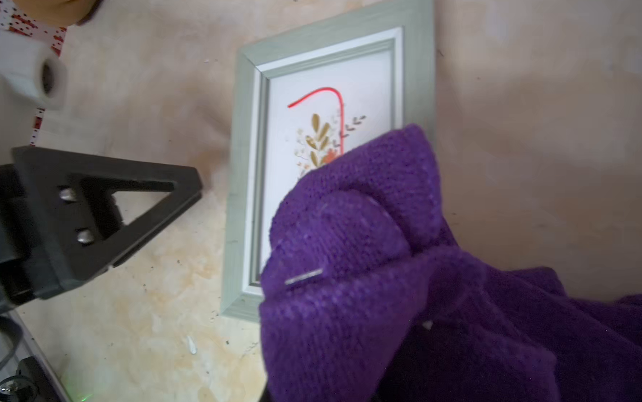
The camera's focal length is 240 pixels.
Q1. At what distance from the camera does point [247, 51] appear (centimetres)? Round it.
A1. 22

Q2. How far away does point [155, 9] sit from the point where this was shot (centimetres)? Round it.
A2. 28

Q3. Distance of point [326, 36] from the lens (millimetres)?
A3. 186

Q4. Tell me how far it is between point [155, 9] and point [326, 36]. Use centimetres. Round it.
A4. 24

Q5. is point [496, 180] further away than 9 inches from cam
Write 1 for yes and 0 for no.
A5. 0

